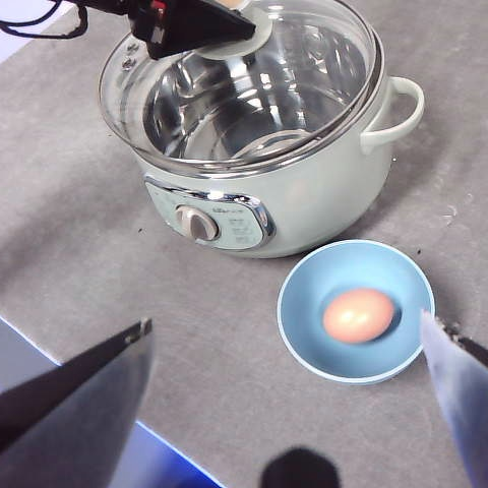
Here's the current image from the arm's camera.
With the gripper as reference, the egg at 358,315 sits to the right.
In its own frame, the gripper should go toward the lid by 5.0 cm to the left and 3.5 cm up.
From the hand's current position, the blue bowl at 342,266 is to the right.
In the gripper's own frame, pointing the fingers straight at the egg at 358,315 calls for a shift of 5.3 cm to the right and 11.4 cm down.
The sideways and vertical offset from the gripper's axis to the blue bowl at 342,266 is 4.3 cm to the right and 9.0 cm down.
